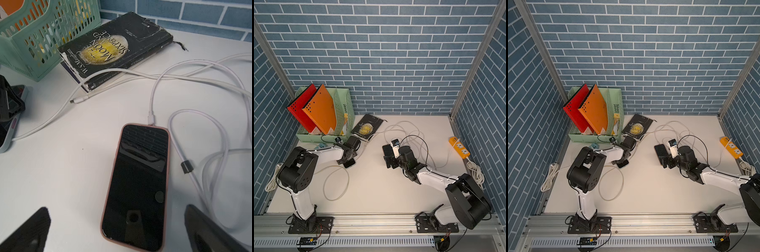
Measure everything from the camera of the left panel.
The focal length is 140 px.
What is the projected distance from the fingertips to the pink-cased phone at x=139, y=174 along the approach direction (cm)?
8.4 centimeters
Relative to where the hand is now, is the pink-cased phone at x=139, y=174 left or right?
Right
